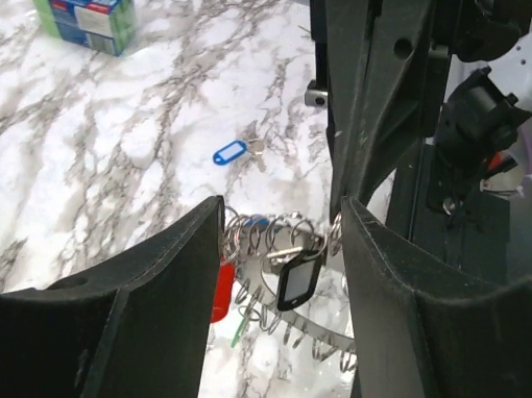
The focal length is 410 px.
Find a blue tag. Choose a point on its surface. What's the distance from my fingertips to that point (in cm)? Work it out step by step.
Where the fingertips would meet: pixel (281, 206), depth ≈ 14.9 cm
Blue tag: pixel (227, 154), depth ≈ 53.7 cm
Forward = object depth − fingertip depth = 53.7 − 14.9 = 38.8 cm
Right of the fingertips ≈ -8.7 cm
Down from the fingertips ≈ -1.9 cm
Distance = √(forward² + right² + down²) = √(38.8² + (-8.7)² + (-1.9)²) = 39.8 cm
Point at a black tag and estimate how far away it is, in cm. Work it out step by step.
Position in the image: (299, 274)
Edges: (289, 310), (306, 250)
Apparent span = √((306 − 289)² + (310 − 250)²) = 62 px
Actual span ≈ 2.7 cm
Depth = focal length × actual span / apparent span = 410 × 2.7 / 62 = 17.9 cm
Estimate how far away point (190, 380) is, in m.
0.101
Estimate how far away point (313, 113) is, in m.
0.605
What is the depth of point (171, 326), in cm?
8.7
